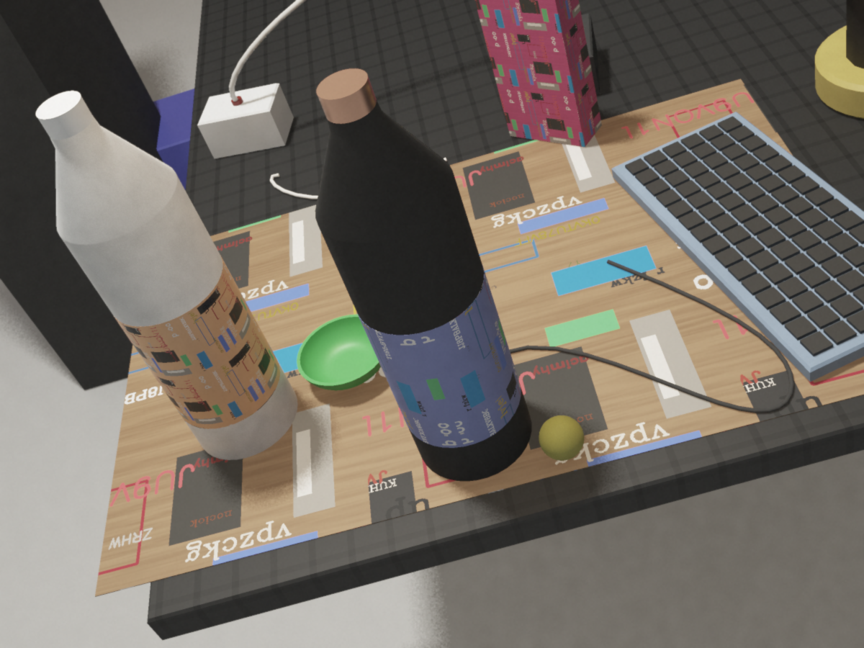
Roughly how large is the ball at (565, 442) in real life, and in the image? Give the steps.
Physical span: about 3.1 cm
Edge pixels: (545, 422), (577, 454)
Span in pixels = sqrt((577 - 545)^2 + (454 - 422)^2) = 45 px
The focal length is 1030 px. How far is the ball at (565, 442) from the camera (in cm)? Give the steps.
Depth = focal length * physical span / span in pixels = 1030 * 3.1 / 45 = 71.0 cm
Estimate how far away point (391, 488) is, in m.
0.760
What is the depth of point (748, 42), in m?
1.047
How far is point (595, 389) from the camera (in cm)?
77.5
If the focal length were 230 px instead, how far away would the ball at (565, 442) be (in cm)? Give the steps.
Depth = focal length * physical span / span in pixels = 230 * 3.1 / 45 = 15.8 cm
